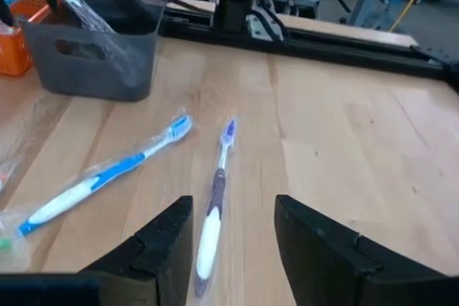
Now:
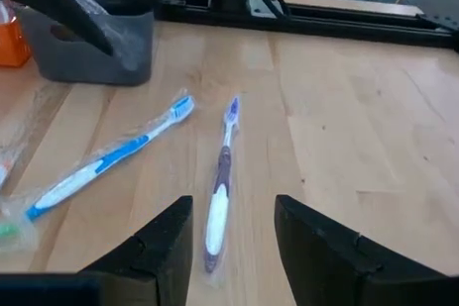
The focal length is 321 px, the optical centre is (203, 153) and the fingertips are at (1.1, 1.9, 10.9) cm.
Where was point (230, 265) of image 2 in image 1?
[219, 290]
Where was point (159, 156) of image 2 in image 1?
[154, 176]
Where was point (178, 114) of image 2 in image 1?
[176, 133]
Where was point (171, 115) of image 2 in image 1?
[168, 134]
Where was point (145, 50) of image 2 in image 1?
[146, 66]
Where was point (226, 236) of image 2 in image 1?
[217, 260]
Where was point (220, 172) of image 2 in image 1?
[214, 195]
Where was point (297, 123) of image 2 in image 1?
[291, 147]
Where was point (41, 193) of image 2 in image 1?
[35, 208]
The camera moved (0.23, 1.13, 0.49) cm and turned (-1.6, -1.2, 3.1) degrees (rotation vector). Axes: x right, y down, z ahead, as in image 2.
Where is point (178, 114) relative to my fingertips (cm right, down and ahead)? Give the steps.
Same point in image 1: (176, 133)
Lens distortion: small, but the shift is too small to rely on once the turn is undone
Depth by eye ≈ 31.7 cm
Right of the camera = (x - centre x) × depth / focal length = (178 - 203) × 31.7 / 321 = -2.5 cm
Down from the camera = (y - centre y) × depth / focal length = (114 - 153) × 31.7 / 321 = -3.9 cm
Offset = (right, down, depth) - fingertips = (-2.5, -3.9, 31.7) - (1.1, 1.9, 10.9) = (-3.6, -5.8, 20.8) cm
If I closed now, would that point be between the fingertips? no
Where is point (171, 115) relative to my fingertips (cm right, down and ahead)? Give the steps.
Same point in image 1: (168, 134)
Lens distortion: small
With the camera's turn undone = (168, 134) rotated by (1.6, 1.2, -3.1) degrees = (174, 127)
Parallax in y = 127 - 115 = 12 px
Pixels from centre = 127 - 153 = -26 px
Depth = (focal length × move down - pixels from centre × move ahead) / parallax = (321 × 1.13 - (-26) × 0.49) / 12 = (362.73 - (-12.74)) / 12 = 375.47 / 12 = 31.3 cm
Right of the camera = (x - centre x) × depth / focal length = (171 - 203) × 31.3 / 321 = -3.1 cm
Down from the camera = (y - centre y) × depth / focal length = (115 - 153) × 31.3 / 321 = -3.7 cm
Offset = (right, down, depth) - fingertips = (-3.1, -3.7, 31.3) - (1.1, 1.9, 10.9) = (-4.2, -5.6, 20.4) cm
If I closed now, would that point be between the fingertips? no
